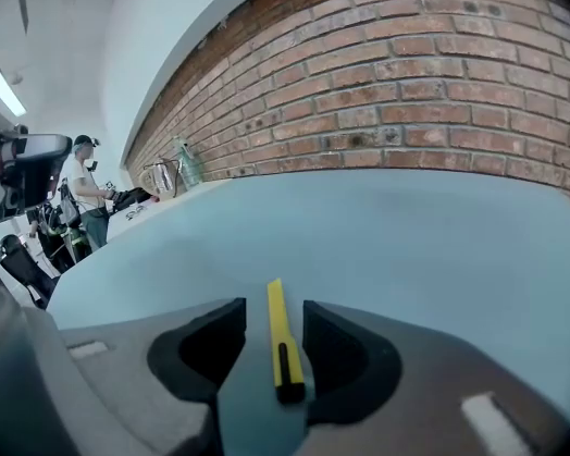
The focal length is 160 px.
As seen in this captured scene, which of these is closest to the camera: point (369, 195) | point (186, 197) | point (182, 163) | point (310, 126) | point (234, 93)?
point (369, 195)

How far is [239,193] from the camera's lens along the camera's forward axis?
0.504m

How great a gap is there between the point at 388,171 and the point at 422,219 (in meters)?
0.243

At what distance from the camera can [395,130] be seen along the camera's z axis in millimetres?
346

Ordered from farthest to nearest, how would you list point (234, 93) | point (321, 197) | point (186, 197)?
1. point (186, 197)
2. point (234, 93)
3. point (321, 197)

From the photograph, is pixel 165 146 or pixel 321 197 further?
pixel 165 146

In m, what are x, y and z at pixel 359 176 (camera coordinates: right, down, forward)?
(0.194, -0.130, 0.399)

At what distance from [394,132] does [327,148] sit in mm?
194

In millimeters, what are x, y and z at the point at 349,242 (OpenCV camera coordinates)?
(83, 18, 205)

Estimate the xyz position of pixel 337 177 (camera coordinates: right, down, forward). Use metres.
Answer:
(0.143, -0.134, 0.425)

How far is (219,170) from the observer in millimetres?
797

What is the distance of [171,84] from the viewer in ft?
2.111

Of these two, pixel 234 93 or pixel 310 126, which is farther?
pixel 234 93

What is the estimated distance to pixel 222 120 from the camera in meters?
0.616

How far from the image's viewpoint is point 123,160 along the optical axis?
6.120ft

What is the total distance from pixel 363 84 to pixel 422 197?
0.324m

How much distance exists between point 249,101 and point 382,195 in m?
0.557

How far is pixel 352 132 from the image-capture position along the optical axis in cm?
40.6

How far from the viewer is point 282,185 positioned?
0.473 m

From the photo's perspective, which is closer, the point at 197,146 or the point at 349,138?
the point at 349,138

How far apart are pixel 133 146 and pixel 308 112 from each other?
2.365 meters

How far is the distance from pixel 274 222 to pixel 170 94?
1120 mm

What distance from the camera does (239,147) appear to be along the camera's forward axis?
25.54 inches
